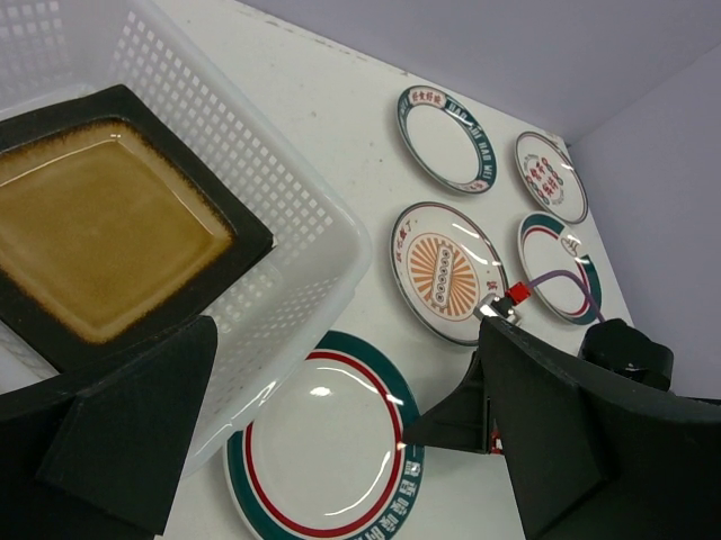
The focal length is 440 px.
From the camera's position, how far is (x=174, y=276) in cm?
35.4

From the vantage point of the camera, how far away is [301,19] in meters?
0.585

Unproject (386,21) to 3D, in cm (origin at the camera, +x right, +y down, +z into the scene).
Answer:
(3.3, -35.4, 60.7)

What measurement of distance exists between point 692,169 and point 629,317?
0.281 meters

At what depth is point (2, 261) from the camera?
292 mm

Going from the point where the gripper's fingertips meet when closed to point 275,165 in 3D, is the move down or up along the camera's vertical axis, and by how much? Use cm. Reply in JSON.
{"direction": "up", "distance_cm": 11.1}

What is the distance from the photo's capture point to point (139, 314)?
0.327 metres

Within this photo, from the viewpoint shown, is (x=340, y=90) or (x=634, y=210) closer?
(x=340, y=90)

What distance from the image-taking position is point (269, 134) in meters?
0.363

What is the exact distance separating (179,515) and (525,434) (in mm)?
302

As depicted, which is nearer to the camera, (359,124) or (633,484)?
(633,484)

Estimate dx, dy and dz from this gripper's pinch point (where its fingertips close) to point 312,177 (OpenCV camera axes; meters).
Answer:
(-0.037, -0.100, 0.221)

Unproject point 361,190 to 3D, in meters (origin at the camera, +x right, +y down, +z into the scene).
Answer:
(-0.003, -0.104, 0.538)

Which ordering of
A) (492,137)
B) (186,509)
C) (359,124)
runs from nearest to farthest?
(186,509) < (359,124) < (492,137)

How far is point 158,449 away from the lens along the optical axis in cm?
11.0

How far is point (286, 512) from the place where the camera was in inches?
13.99

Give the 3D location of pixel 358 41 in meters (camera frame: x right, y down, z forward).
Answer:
(-0.007, -0.339, 0.629)

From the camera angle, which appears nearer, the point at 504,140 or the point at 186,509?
the point at 186,509

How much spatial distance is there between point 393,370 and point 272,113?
0.321 metres

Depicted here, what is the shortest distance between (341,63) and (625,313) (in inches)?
25.95

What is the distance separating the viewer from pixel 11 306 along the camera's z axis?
0.285 meters

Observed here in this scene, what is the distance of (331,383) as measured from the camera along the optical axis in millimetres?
419

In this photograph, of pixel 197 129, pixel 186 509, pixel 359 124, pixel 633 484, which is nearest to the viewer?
pixel 633 484

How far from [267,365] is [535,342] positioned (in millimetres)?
221

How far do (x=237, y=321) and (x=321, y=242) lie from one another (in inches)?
4.08

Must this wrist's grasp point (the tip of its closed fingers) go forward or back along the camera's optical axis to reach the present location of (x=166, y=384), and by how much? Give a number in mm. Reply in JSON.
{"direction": "back", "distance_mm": 36}

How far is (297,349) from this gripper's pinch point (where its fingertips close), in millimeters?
167
